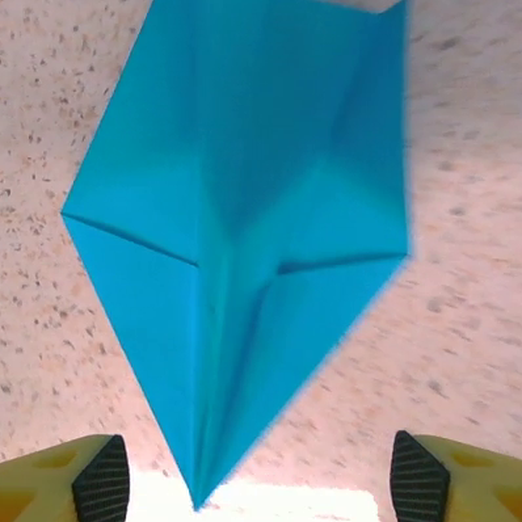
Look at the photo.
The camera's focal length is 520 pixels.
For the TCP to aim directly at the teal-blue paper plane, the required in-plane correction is 0.7 centimetres left and 0.1 centimetres up.
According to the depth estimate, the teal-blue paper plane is 18.4 centimetres from the camera.
